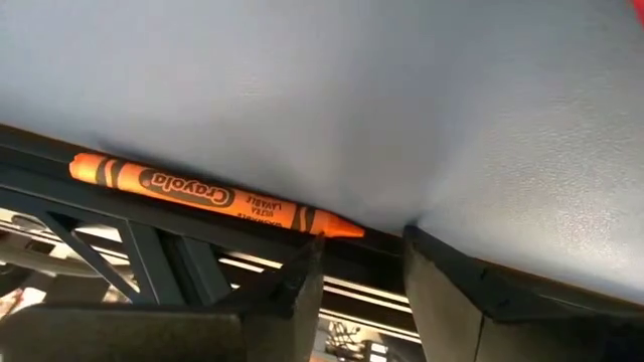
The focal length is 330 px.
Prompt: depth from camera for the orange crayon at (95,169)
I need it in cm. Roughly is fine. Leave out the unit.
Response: 10

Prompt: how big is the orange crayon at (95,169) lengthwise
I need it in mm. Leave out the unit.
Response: 98

